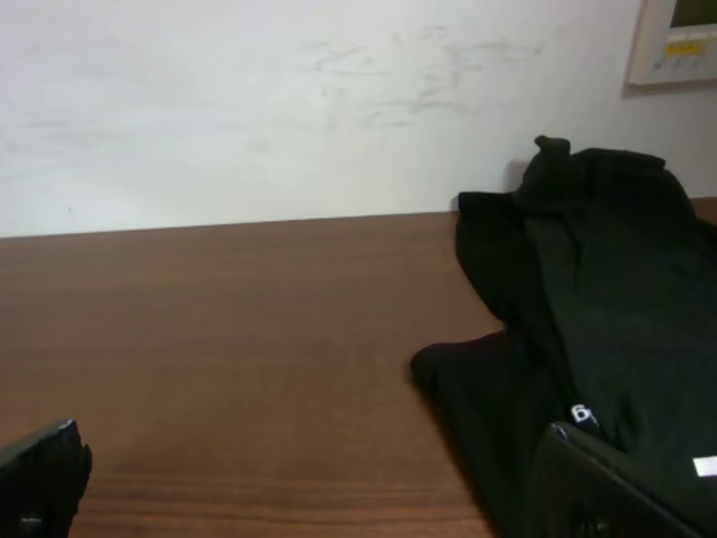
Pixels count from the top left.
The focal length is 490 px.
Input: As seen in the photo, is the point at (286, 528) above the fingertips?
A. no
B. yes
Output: A. no
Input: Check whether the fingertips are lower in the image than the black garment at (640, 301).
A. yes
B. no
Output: A. yes
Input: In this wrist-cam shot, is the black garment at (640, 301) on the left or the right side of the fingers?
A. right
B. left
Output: A. right
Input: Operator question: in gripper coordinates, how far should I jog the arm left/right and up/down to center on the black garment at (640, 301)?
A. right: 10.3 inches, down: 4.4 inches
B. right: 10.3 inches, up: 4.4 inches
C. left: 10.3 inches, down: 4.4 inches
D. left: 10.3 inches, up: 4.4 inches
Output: A. right: 10.3 inches, down: 4.4 inches
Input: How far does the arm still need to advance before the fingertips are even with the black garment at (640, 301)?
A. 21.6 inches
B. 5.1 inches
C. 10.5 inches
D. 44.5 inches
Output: C. 10.5 inches
